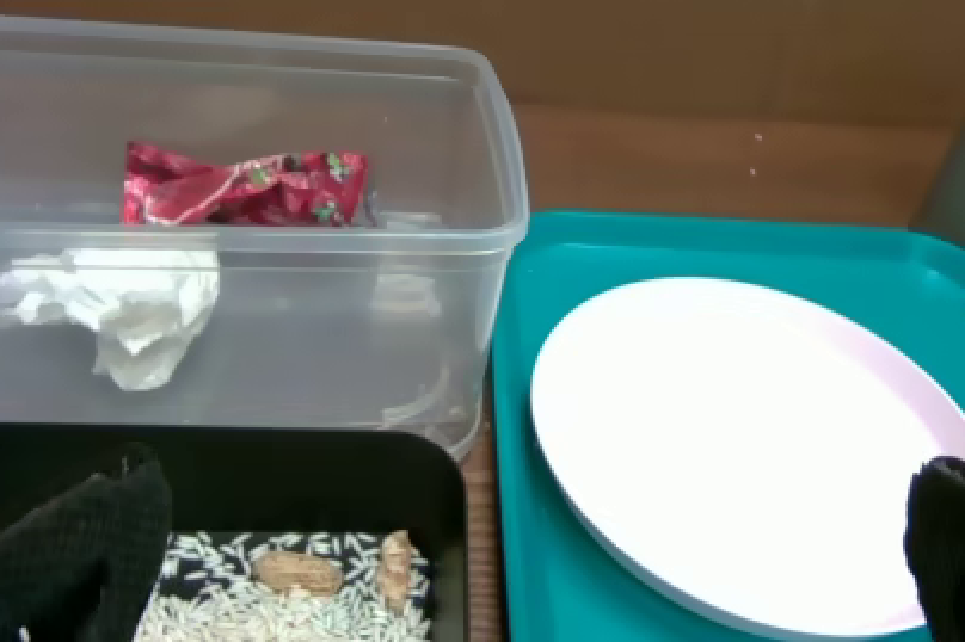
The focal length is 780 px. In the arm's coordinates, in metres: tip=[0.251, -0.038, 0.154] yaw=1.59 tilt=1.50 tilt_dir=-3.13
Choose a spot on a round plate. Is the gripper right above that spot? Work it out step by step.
Round plate: at (744, 426)
Going straight down, the gripper lands: below the picture
Gap right in the picture ~ 0.109 m
Gap up in the picture ~ 0.177 m
Picture right, in the arm's axes = (cos(yaw), sin(yaw)) = (cos(1.59), sin(1.59)) = (-0.019, 1.000)
Picture up, in the arm's axes = (-sin(yaw), cos(yaw)) = (-1.000, -0.019)
Move = gap right * picture right + gap up * picture up = 0.109 * (-0.019, 1.000) + 0.177 * (-1.000, -0.019) = (-0.179, 0.106) m
Target = tip + move = (0.251, -0.038) + (-0.179, 0.106) = (0.072, 0.068) m
Length of the move = sqrt((-0.179)**2 + 0.106**2) = 0.208 m
Lined up (within 0.02 m)? 0.208 >= 0.02, so no
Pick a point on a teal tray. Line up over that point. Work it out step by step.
Teal tray: at (887, 275)
Going straight down, the gripper lands: below the picture
Gap right in the picture ~ 0.230 m
Gap up in the picture ~ 0.319 m
Picture right, in the arm's axes = (cos(yaw), sin(yaw)) = (cos(1.59), sin(1.59)) = (-0.019, 1.000)
Picture up, in the arm's axes = (-sin(yaw), cos(yaw)) = (-1.000, -0.019)
Move = gap right * picture right + gap up * picture up = 0.230 * (-0.019, 1.000) + 0.319 * (-1.000, -0.019) = (-0.323, 0.224) m
Target = tip + move = (0.251, -0.038) + (-0.323, 0.224) = (-0.072, 0.186) m
Length of the move = sqrt((-0.323)**2 + 0.224**2) = 0.393 m
Lined up before the move (within 0.02 m)? 0.393 >= 0.02, so no
